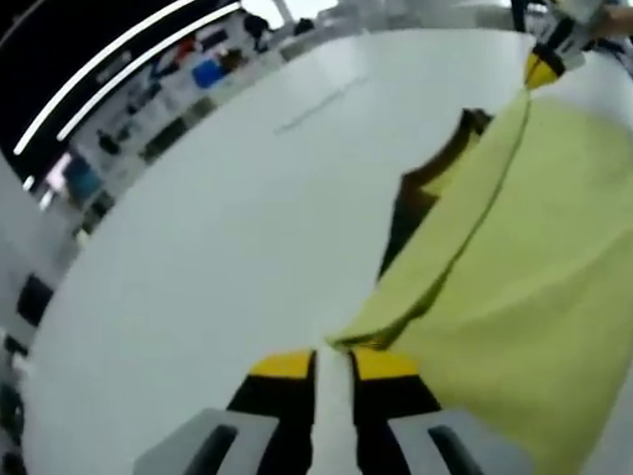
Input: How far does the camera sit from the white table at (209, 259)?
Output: 0.274 m
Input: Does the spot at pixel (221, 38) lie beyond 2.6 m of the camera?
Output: yes
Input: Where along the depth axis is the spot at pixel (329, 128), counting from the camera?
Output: 0.356 m
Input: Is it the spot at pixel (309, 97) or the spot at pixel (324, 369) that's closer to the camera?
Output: the spot at pixel (324, 369)
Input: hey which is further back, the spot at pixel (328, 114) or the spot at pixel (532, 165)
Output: the spot at pixel (328, 114)
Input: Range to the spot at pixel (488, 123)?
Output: 0.210 m
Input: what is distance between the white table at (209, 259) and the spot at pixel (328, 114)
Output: 0.284 m
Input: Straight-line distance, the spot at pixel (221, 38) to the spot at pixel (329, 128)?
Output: 5.463 m
